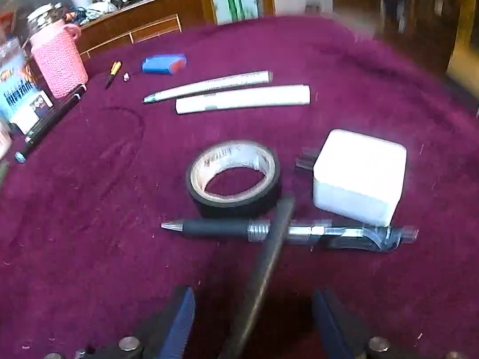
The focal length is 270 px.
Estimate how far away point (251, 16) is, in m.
1.02
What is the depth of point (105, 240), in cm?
16.5
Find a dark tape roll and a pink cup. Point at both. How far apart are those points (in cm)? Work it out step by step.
Dark tape roll: pixel (224, 156), depth ≈ 17.7 cm
Pink cup: pixel (56, 55), depth ≈ 31.0 cm
Gap in the image plane ≈ 38.9 cm
Depth gap = 31.0 - 17.7 = 13.3 cm
Straight-line distance = sqrt(gap in the image plane^2 + depth gap^2) = sqrt(38.9^2 + 13.3^2) = 41.1 cm
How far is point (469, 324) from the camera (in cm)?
9.9
